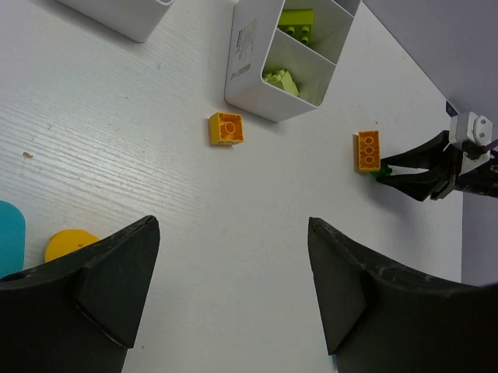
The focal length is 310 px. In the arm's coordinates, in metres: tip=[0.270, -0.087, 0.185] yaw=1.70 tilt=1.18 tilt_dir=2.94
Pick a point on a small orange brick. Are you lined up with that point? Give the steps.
Small orange brick: pixel (227, 129)
Spot straight below the gripper: (125, 233)
Gap right in the picture ≈ 0.098 m
Gap up in the picture ≈ 0.118 m
Picture right, in the arm's axes = (cos(yaw), sin(yaw)) = (cos(1.70), sin(1.70)) = (-0.129, 0.992)
Picture up, in the arm's axes = (-sin(yaw), cos(yaw)) = (-0.992, -0.129)
Move = gap right × picture right + gap up × picture up = 0.098 × (-0.129, 0.992) + 0.118 × (-0.992, -0.129) = (-0.130, 0.082) m
Target = tip + move = (0.270, -0.087) + (-0.130, 0.082) = (0.140, -0.005) m
Distance to move = √((-0.130)² + 0.082²) = 0.154 m
Lined up (within 0.02 m)? 0.154 ≥ 0.02, so no
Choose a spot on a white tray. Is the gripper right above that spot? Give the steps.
White tray: pixel (247, 66)
Spot straight below the gripper: (125, 233)
Gap right in the picture ≈ 0.098 m
Gap up in the picture ≈ 0.179 m
Picture right, in the arm's axes = (cos(yaw), sin(yaw)) = (cos(1.70), sin(1.70)) = (-0.129, 0.992)
Picture up, in the arm's axes = (-sin(yaw), cos(yaw)) = (-0.992, -0.129)
Move = gap right × picture right + gap up × picture up = 0.098 × (-0.129, 0.992) + 0.179 × (-0.992, -0.129) = (-0.190, 0.074) m
Target = tip + move = (0.270, -0.087) + (-0.190, 0.074) = (0.080, -0.013) m
Distance to move = √((-0.190)² + 0.074²) = 0.204 m
Lined up (within 0.02 m)? 0.204 ≥ 0.02, so no
